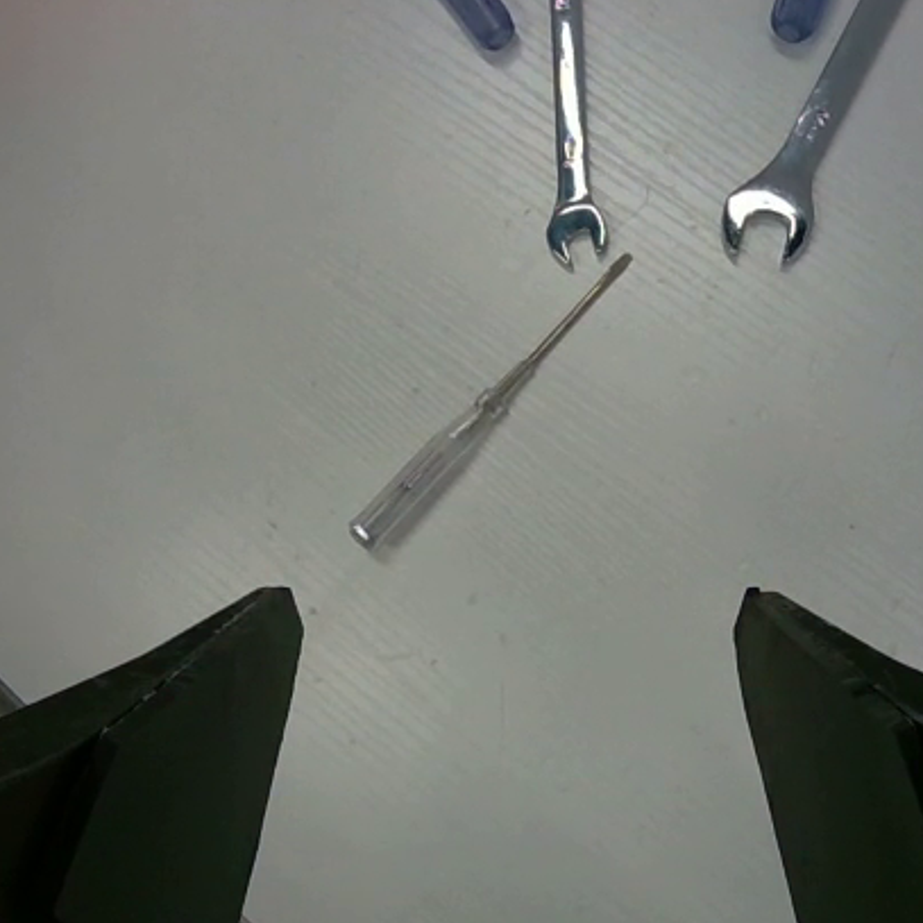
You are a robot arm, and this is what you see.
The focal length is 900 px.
- Down or up in the picture: which way must the wrench at pixel column 778, row 191 go to end up at the blue screwdriver at pixel column 477, row 5?
- Up
- do the fingertips undershoot the wrench at pixel column 778, row 191 when the gripper goes 0.1 metres forward? Yes or no?
- Yes
- In this photo, with respect to the wrench at pixel column 778, row 191, does the blue screwdriver at pixel column 477, row 5 appear left or right?
- Left
- Is 0.4 metres forward too far, in the sense that the gripper's fingertips would go past the blue screwdriver at pixel column 477, row 5? Yes or no?
- Yes
